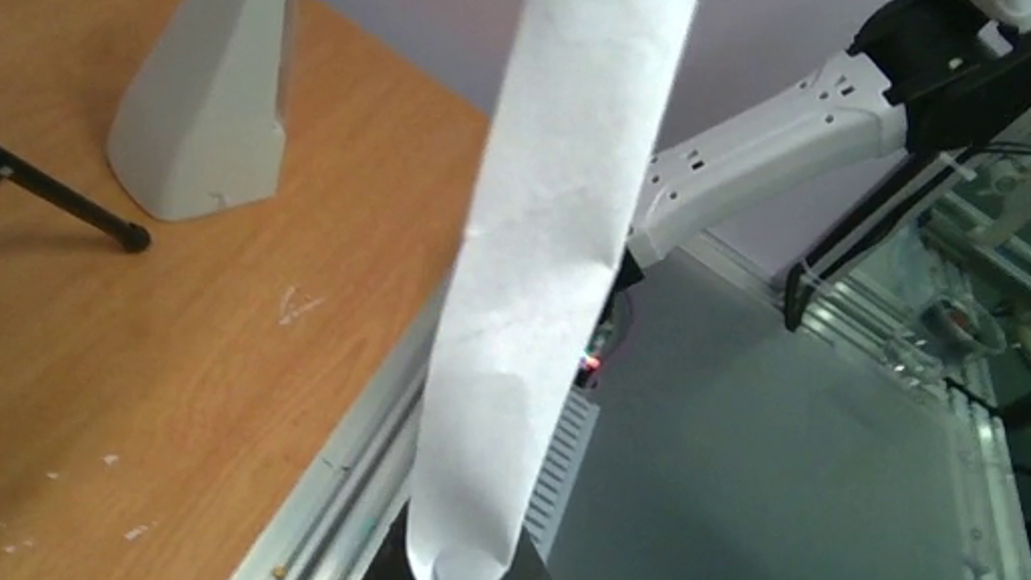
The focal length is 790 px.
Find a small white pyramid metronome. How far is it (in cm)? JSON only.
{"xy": [200, 137], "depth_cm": 53.3}
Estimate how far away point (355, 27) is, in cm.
84.9
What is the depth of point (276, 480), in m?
0.486
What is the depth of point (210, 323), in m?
0.536
